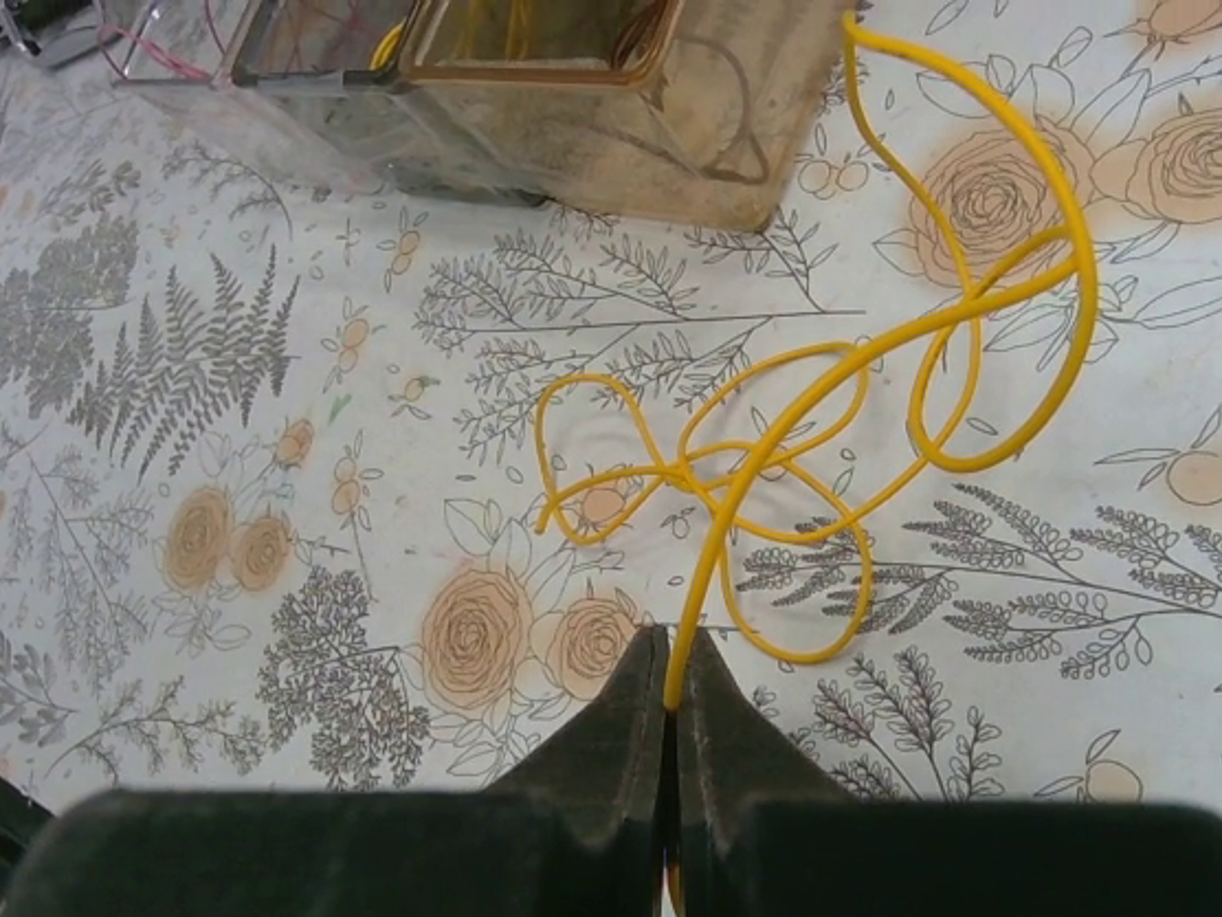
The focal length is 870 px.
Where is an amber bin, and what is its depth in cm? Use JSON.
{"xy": [634, 108], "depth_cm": 18.0}
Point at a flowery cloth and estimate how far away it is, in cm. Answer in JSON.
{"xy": [269, 572], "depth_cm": 29.2}
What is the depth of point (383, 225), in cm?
30.8
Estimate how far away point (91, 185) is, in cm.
44.2
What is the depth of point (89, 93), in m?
0.474
